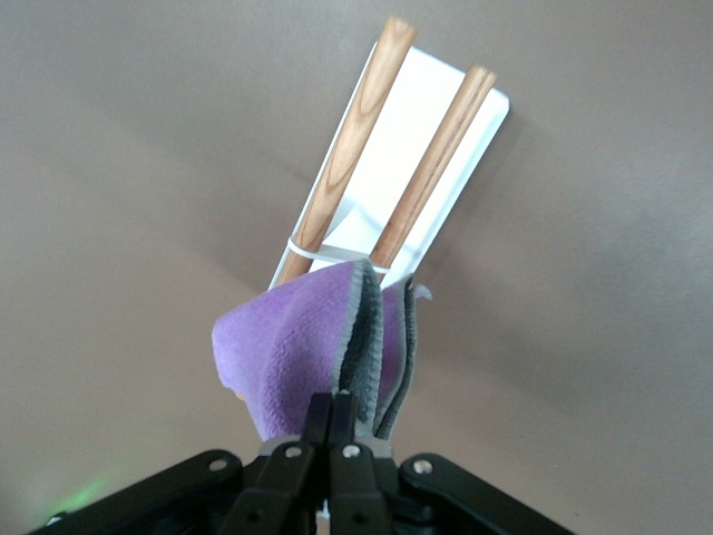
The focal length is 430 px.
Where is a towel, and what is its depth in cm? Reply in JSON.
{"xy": [325, 331], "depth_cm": 16.5}
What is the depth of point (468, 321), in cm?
37.1
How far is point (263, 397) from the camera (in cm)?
16.4
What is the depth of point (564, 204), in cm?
32.2
